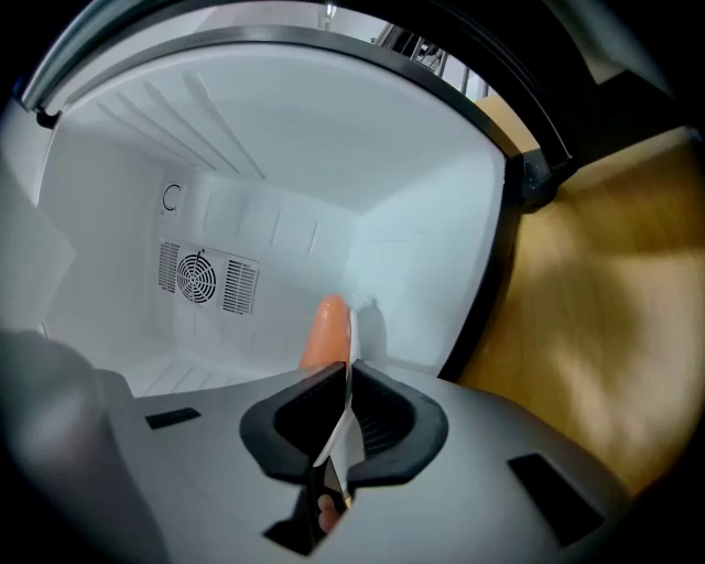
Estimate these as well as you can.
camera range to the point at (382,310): 14.0 cm.
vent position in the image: (207,279)
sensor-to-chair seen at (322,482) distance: Chair not found.
